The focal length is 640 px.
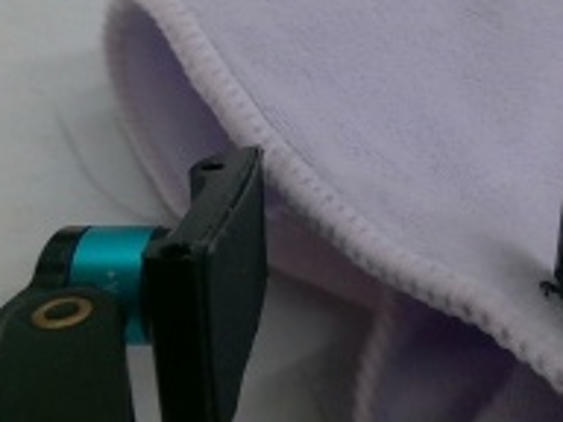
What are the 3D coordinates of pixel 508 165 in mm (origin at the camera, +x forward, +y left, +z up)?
(146, -54, 11)

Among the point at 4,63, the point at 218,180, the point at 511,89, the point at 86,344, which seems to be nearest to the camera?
the point at 86,344

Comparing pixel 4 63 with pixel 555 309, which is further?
pixel 4 63

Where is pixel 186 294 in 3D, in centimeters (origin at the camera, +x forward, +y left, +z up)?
(7.0, 1.0, -0.9)

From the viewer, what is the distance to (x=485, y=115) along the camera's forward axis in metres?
0.15

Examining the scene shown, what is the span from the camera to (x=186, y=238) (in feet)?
0.24

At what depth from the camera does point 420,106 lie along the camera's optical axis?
5.87 inches

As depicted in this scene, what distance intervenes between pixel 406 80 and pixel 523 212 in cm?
4.3

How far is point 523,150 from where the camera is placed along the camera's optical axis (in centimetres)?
15.2

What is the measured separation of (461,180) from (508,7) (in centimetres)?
7.3

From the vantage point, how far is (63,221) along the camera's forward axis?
0.412 ft

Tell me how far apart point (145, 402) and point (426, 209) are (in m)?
0.06

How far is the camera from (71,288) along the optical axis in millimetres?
76

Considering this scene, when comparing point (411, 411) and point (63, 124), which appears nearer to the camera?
point (411, 411)

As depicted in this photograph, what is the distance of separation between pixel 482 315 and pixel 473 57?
0.10m

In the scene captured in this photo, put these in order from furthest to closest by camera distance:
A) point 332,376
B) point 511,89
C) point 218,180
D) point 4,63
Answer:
point 511,89, point 4,63, point 332,376, point 218,180

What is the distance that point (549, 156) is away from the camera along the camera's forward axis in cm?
15.3

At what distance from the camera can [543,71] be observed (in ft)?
0.55

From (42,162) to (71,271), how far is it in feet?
0.19

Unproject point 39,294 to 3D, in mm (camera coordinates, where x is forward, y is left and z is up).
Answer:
(74, 26, -9)

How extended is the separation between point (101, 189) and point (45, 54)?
37 mm

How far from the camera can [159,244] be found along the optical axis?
72 millimetres
